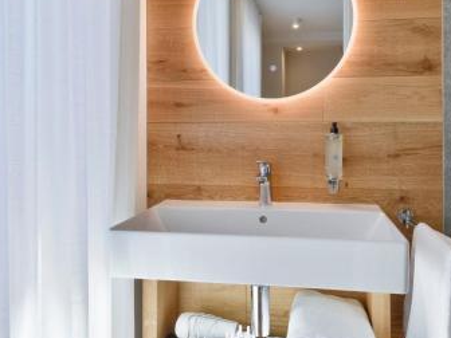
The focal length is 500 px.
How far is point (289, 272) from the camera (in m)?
1.233
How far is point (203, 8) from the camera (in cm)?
172.8
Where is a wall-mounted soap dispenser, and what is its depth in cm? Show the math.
Location: (333, 158)
Opposite edges: (333, 193), (334, 122)
Size in pixels = √((334 − 333)² + (193 − 122)²) = 71 px
Real size ≈ 22.3 cm
Distance from the camera = focal length × real size ÷ size in pixels = 500 × 22.3 ÷ 71 = 157.0 cm
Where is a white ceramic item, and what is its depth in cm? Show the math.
Location: (265, 246)
Opposite edges: (112, 240), (407, 251)
Size in pixels = √((407 − 112)² + (251 − 240)²) = 295 px
Real size ≈ 75.7 cm
Distance from the camera = focal length × real size ÷ size in pixels = 500 × 75.7 ÷ 295 = 128.3 cm
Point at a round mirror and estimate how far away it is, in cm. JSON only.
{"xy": [274, 19], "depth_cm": 169.9}
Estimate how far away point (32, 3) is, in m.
1.064
